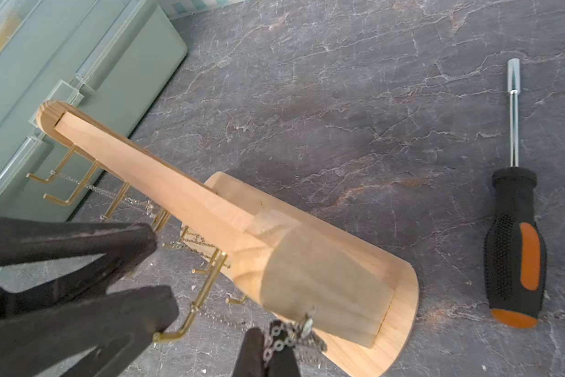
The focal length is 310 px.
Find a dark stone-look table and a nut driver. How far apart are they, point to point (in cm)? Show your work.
Dark stone-look table: pixel (401, 57), depth: about 32.8 cm
Nut driver: pixel (514, 217), depth: about 20.2 cm
Difference across the image: about 14.7 cm
Depth difference = 32.8 - 20.2 = 12.6 cm
Distance = sqrt(difference across the image^2 + depth difference^2) = sqrt(14.7^2 + 12.6^2) = 19.4 cm
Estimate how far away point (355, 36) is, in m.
0.373
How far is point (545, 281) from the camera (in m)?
0.200
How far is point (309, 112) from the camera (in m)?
0.357
